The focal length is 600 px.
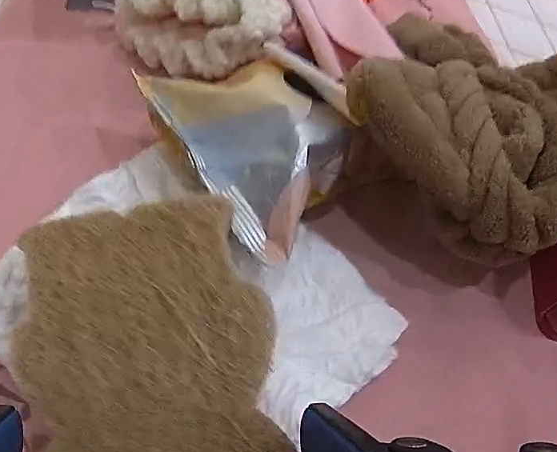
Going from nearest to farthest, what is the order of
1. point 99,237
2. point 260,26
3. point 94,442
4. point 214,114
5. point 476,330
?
1. point 94,442
2. point 99,237
3. point 214,114
4. point 260,26
5. point 476,330

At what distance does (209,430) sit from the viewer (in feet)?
0.450

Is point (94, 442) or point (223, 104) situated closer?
point (94, 442)

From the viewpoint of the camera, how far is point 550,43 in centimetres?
39.3

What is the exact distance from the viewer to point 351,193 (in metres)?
0.263

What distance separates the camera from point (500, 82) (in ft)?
0.788

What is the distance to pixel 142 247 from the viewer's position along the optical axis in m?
0.158

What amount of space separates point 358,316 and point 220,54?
0.367ft

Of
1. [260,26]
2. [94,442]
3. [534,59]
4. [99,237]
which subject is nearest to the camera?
[94,442]

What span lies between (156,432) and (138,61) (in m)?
0.190

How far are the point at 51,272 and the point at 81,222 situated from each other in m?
0.017

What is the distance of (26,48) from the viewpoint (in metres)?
0.260

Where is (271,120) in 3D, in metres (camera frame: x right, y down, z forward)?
(-0.002, -0.035, 0.198)

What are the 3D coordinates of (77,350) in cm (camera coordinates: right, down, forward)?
(-5.1, 3.2, 14.4)

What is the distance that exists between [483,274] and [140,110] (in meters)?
0.170

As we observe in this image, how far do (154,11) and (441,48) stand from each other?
0.124m

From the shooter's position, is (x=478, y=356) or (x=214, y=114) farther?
(x=478, y=356)

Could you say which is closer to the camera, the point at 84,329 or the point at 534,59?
the point at 84,329

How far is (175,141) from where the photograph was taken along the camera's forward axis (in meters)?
0.210

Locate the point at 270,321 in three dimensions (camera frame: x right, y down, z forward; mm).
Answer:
(-2, 25, 157)

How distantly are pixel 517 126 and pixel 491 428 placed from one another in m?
0.119

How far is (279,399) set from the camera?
182 mm

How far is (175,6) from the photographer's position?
0.751ft
